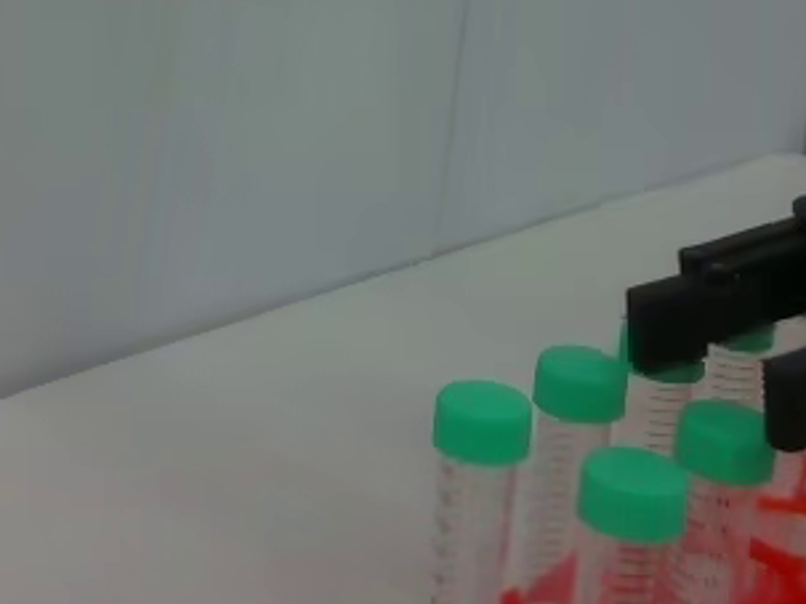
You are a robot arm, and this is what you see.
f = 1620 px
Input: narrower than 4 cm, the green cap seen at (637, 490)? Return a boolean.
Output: True
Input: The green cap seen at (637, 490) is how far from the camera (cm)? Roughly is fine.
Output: 32
